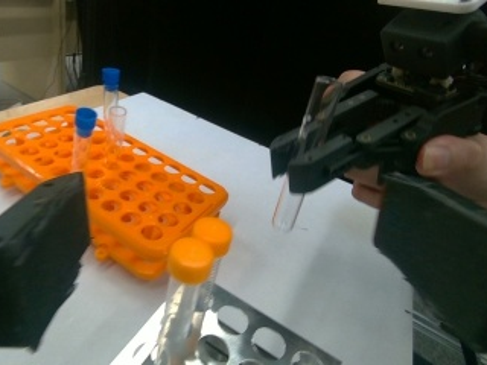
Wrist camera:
From the image, the width of the orange cap located at (192, 254) is estimated at two centimetres.
Between the orange rack located at (149, 195) and the orange cap located at (192, 254), the distance is sixteen centimetres.
Of the orange cap located at (192, 254) and the orange rack located at (149, 195), the one sitting further away is the orange rack.
Looking through the camera, the tube located at (329, 87) is about seventeen centimetres away.
